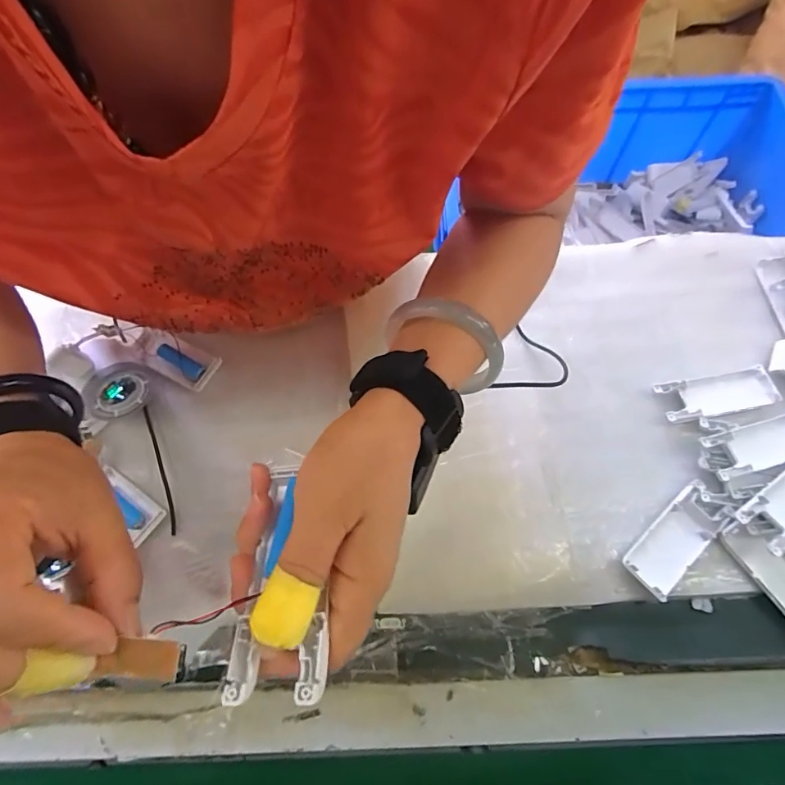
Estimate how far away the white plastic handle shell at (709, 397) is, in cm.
44.2
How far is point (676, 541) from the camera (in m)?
0.383
